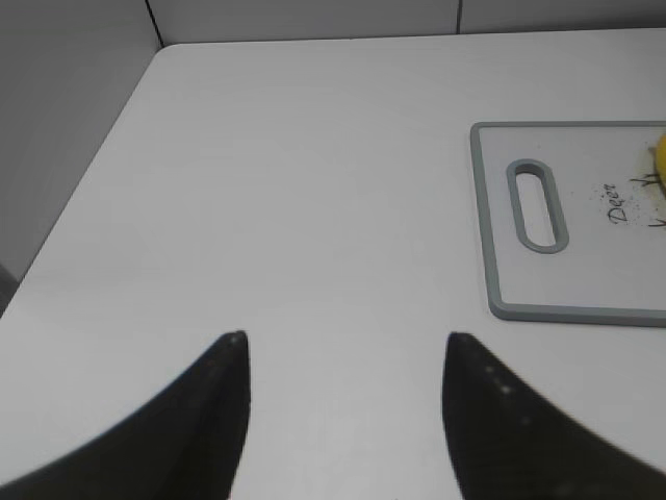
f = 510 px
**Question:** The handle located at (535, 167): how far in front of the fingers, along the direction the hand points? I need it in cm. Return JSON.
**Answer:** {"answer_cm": 36.7}

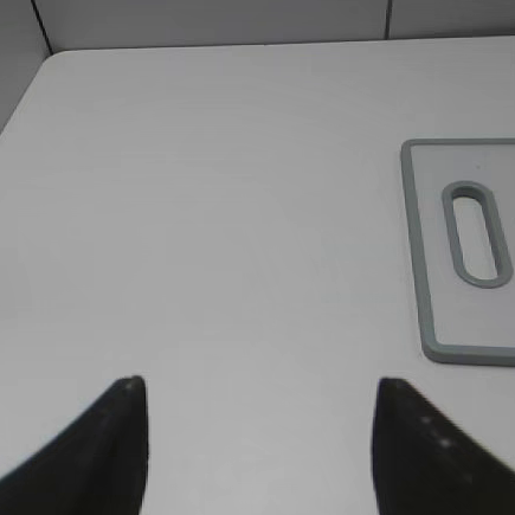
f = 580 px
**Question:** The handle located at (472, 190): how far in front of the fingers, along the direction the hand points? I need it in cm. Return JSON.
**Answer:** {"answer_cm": 36.8}

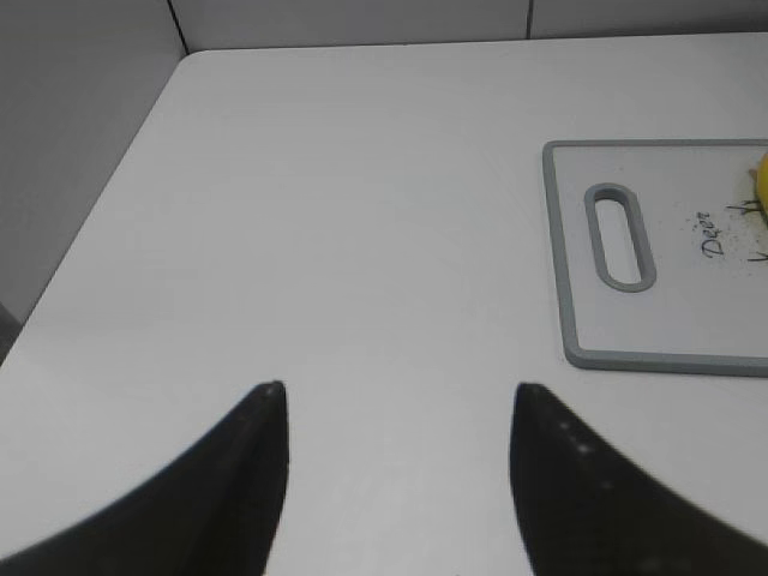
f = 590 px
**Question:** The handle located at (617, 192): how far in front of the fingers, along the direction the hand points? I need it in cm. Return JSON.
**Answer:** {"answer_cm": 36.7}

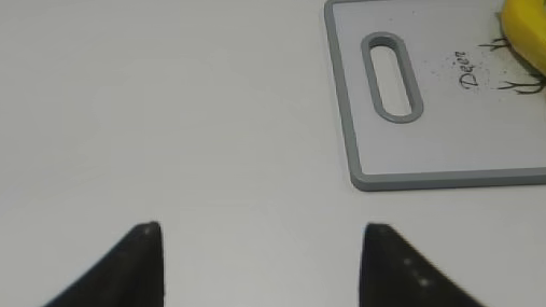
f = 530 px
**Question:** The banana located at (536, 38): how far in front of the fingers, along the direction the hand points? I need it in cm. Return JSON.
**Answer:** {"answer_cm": 33.0}

